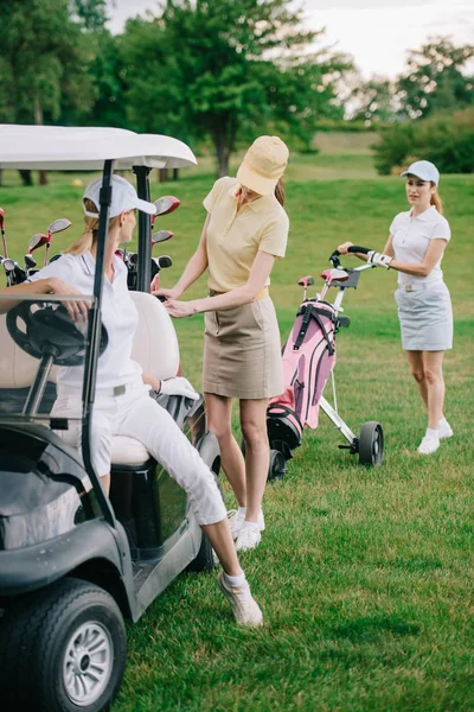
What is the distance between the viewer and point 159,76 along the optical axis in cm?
3759

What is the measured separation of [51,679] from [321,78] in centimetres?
3781

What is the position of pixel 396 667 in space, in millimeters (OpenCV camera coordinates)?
(491, 959, 3057)

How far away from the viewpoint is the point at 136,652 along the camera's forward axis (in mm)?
3189

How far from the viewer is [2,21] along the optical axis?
39.3m

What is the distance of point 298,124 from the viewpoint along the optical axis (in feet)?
128

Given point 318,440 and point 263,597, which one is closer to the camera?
point 263,597

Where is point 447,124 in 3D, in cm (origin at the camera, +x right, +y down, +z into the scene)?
(789, -869, 3719)

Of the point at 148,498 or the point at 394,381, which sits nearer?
the point at 148,498

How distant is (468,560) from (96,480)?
197cm

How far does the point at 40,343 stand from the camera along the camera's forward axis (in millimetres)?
2846

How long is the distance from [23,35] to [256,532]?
39.3m

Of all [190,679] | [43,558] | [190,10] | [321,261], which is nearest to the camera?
[43,558]

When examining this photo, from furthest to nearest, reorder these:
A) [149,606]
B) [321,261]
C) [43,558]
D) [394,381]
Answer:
[321,261], [394,381], [149,606], [43,558]

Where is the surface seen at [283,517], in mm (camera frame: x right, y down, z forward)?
(220, 760, 4660)

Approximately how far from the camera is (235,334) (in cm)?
427

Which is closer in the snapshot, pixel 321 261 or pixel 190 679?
pixel 190 679

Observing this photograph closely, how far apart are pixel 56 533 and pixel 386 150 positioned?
37124 mm

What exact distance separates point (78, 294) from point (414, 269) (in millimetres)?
3433

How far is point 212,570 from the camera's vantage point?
4.00 meters

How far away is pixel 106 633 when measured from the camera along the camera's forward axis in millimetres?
2703

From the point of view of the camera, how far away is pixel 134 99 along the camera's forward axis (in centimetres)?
3884

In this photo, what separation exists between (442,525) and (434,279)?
77.8 inches
